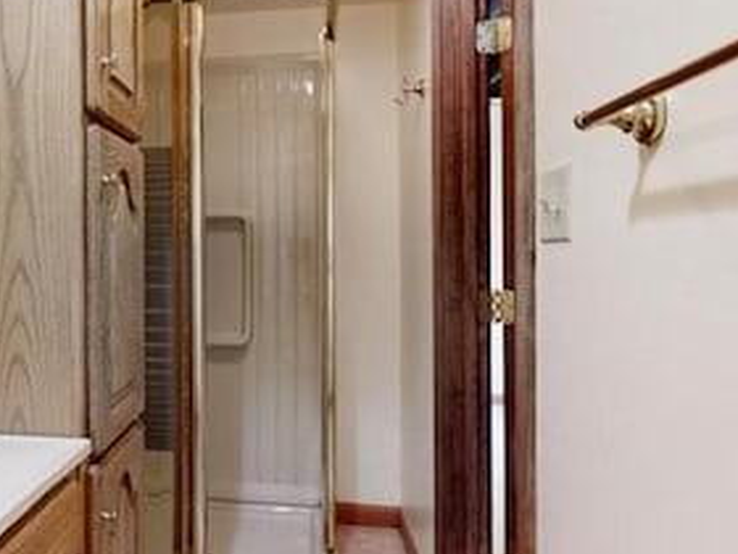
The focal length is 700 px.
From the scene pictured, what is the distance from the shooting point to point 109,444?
1358mm

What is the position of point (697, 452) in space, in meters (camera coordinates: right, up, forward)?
(0.33, -0.19, 0.88)

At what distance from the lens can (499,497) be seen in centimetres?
235

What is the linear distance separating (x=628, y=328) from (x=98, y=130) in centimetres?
96

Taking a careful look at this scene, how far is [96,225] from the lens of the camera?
4.19 ft

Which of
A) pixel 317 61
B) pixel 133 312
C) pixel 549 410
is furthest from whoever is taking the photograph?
pixel 317 61

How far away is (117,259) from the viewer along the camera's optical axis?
4.63 feet

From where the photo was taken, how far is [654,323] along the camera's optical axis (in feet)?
3.14

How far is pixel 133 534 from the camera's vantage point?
1.55 meters

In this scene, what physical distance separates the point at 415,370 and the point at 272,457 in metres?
0.69

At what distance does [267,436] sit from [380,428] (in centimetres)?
49

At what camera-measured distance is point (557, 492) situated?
4.20 ft

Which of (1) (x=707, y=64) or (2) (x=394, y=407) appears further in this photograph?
(2) (x=394, y=407)

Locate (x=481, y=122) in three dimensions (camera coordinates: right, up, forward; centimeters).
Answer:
(28, 43, 204)

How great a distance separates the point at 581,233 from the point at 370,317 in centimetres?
185

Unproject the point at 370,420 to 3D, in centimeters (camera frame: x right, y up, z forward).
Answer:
(-2, -59, 302)

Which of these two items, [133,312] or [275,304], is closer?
[133,312]

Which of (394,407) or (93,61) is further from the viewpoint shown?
(394,407)

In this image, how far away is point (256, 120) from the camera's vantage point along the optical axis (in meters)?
2.67

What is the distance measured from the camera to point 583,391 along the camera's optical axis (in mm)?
1176

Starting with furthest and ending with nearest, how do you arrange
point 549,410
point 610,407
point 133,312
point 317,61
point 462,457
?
point 317,61 → point 462,457 → point 133,312 → point 549,410 → point 610,407

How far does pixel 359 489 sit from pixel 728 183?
2.45m

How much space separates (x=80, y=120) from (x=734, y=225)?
1.02 m
